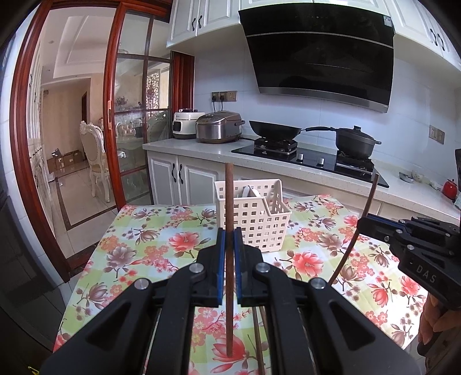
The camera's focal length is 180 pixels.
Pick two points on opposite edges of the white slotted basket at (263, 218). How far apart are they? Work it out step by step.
Real size ≈ 16.0 cm
Edges: (262, 179), (262, 251)
Apparent size = 251 − 179 = 72 px
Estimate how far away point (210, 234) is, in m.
0.45
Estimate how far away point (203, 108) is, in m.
1.54
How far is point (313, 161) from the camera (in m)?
0.81
